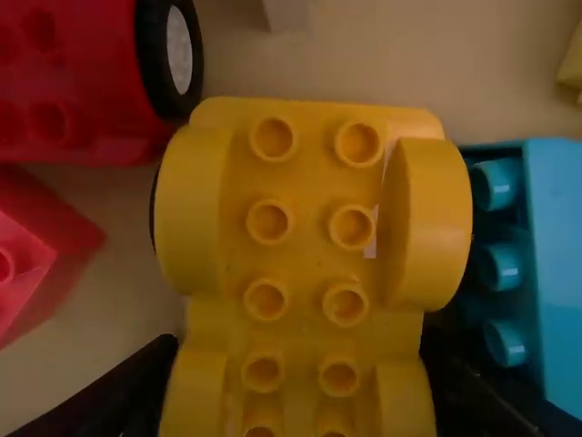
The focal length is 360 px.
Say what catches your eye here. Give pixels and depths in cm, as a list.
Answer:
- red block (41, 250): 8.1 cm
- blue block (559, 274): 6.4 cm

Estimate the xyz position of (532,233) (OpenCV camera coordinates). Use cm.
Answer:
(4.3, 0.2, 6.4)

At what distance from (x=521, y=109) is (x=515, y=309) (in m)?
0.051

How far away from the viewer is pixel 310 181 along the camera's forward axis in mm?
67

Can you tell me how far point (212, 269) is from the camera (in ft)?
0.214

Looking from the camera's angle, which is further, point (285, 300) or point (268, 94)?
point (268, 94)

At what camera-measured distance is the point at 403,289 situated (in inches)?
2.53

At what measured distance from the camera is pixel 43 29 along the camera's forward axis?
0.218ft

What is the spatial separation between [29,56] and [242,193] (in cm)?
4.8

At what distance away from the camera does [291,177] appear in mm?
67

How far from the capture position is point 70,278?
3.79 inches

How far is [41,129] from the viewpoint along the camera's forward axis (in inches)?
2.83

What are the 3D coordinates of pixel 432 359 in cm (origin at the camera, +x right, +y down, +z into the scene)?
(3.3, 3.3, 8.6)

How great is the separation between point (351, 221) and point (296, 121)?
0.022 metres

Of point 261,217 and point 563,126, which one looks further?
point 563,126

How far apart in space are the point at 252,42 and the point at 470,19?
5.4 centimetres

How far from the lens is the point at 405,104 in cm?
9.0

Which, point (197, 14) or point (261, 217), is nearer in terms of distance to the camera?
point (261, 217)
